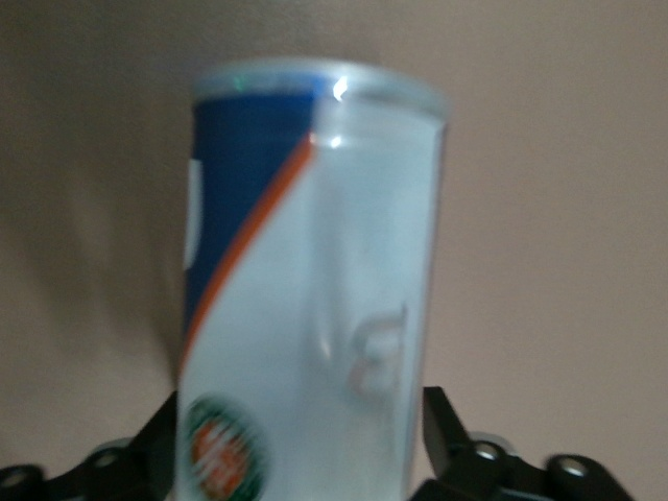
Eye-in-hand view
Query: Please report the left/right offset of the can seen at [313, 282] from the gripper. Tell me briefly.
Result: Estimate: 0.4 centimeters to the right.
Query: Estimate the camera's range to the can seen at [313, 282]. Answer in a sentence.
Result: The camera is 10.7 centimeters from the can seen at [313, 282].
